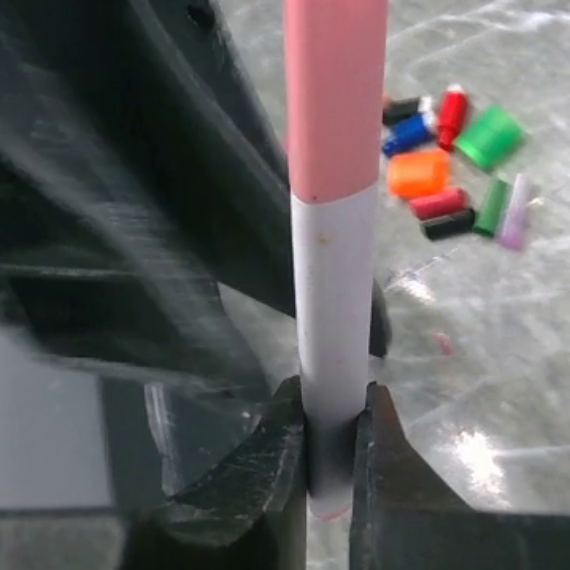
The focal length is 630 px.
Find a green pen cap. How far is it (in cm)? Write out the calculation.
Location: (494, 135)
Opposite edges: (470, 158), (510, 118)
Span in the image = sqrt((510 - 470)^2 + (158 - 118)^2) = 57 px
Real span: about 3.1 cm
Depth = focal length * real span / span in the image = 630 * 3.1 / 57 = 34.3 cm
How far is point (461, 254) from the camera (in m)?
0.347
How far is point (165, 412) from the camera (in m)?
0.416
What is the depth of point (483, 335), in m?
0.326
